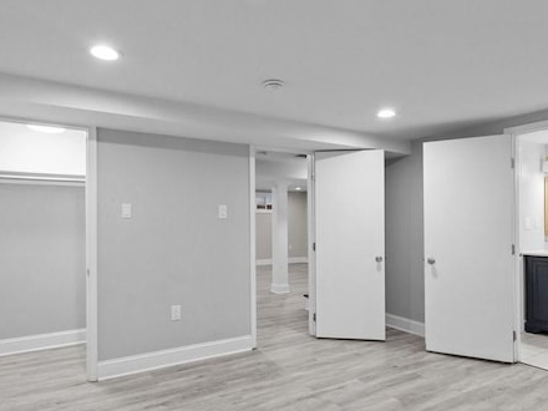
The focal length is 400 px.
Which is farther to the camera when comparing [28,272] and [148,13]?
[28,272]

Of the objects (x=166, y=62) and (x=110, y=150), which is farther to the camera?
(x=110, y=150)

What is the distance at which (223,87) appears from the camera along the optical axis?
9.32 feet

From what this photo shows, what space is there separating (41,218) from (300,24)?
11.0 feet

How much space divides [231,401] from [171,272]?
4.20 feet

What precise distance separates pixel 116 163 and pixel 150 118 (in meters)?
0.57

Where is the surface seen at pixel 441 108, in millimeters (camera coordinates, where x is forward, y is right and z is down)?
(3445, 1420, -817)

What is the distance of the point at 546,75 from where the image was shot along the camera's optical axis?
2679 mm

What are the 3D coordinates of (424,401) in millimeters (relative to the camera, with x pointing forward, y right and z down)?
(2765, 1049, 1377)

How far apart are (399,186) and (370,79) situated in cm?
239

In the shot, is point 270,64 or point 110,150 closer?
point 270,64

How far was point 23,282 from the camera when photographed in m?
3.86

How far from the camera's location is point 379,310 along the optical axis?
421cm

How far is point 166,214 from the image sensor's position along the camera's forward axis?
3550 mm

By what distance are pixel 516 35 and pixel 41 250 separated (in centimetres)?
427

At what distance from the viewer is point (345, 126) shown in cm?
400

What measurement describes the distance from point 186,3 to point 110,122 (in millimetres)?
1620

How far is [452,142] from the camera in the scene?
153 inches

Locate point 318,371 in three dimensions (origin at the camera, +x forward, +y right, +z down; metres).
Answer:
(3.32, 0.37, 1.41)

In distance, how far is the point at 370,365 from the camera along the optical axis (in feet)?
11.4

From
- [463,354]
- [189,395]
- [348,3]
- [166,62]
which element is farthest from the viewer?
[463,354]

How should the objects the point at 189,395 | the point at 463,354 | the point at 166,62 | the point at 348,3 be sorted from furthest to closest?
the point at 463,354
the point at 189,395
the point at 166,62
the point at 348,3

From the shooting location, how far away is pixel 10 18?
6.09ft
